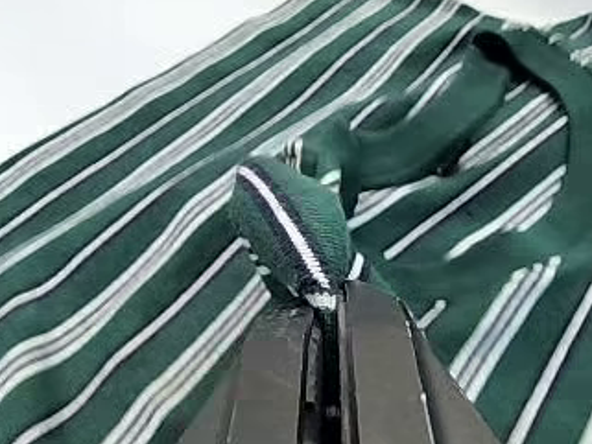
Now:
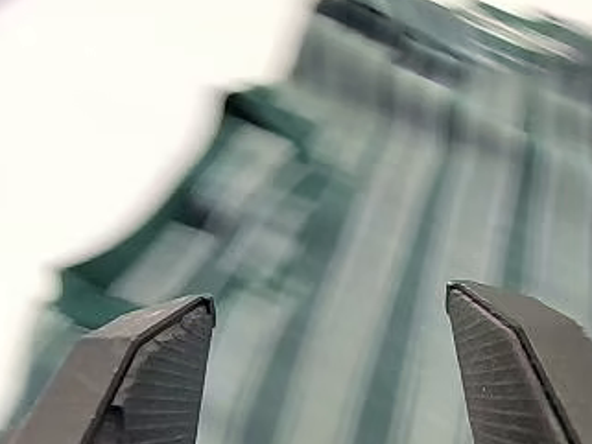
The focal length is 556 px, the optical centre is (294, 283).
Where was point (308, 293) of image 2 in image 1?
hidden
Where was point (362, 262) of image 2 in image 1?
hidden
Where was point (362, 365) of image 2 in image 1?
hidden
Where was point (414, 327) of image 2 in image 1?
hidden
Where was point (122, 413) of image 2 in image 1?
on the gripper
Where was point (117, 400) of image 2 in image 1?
on the gripper
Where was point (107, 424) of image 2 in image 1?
on the gripper
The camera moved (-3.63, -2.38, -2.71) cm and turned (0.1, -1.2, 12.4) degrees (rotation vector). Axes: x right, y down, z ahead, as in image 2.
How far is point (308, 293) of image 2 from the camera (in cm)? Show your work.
In image 1: hidden, so can't triangulate
Depth ≈ 24.8 cm
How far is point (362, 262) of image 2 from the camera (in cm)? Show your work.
In image 1: hidden, so can't triangulate
Depth ≈ 25.9 cm
